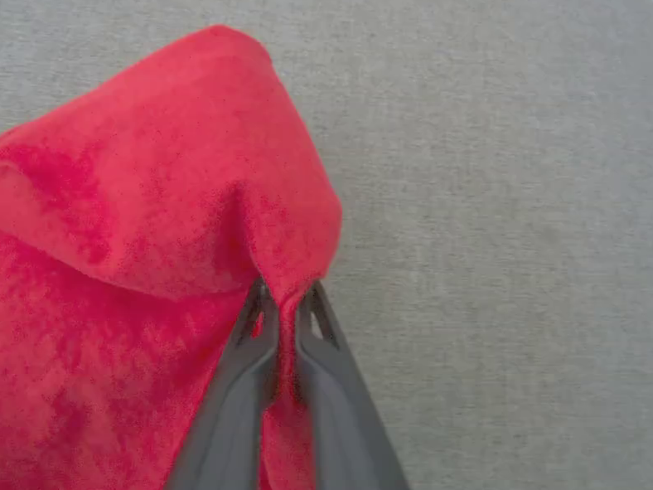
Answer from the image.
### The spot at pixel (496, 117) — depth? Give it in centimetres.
21.8 cm

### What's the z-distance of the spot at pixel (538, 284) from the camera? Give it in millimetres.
193 mm

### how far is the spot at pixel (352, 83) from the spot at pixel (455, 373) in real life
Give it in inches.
5.6 in

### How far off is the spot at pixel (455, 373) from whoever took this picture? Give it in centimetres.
17.4 cm

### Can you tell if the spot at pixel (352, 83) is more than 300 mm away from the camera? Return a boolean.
False

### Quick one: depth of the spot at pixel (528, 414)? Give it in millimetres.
177 mm

